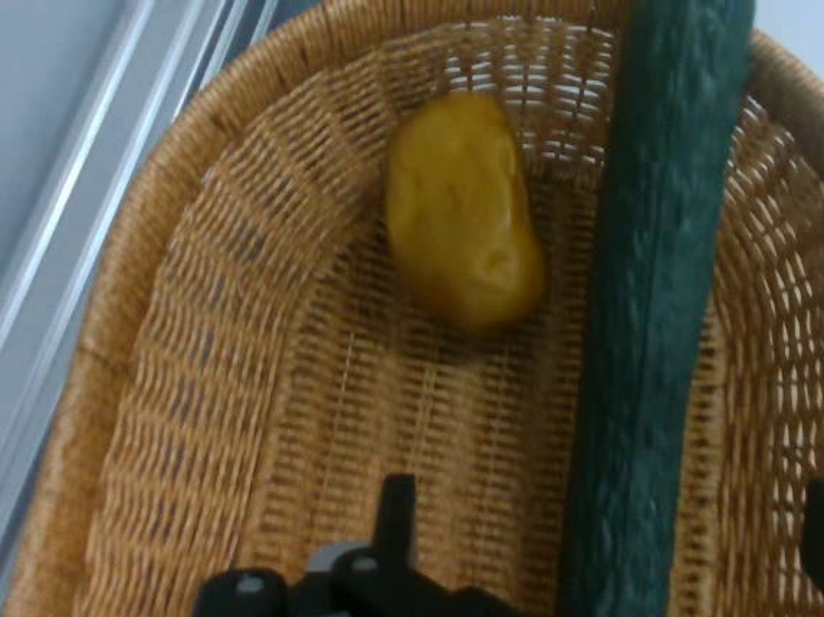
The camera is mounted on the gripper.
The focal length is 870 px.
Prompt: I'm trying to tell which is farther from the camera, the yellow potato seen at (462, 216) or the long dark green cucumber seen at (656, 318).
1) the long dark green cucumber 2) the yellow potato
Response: 2

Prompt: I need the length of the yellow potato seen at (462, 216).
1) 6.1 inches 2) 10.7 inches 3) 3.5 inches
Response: 3

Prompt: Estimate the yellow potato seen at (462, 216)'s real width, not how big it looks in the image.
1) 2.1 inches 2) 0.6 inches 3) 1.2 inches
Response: 1

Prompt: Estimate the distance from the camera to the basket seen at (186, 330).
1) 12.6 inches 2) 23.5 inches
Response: 1

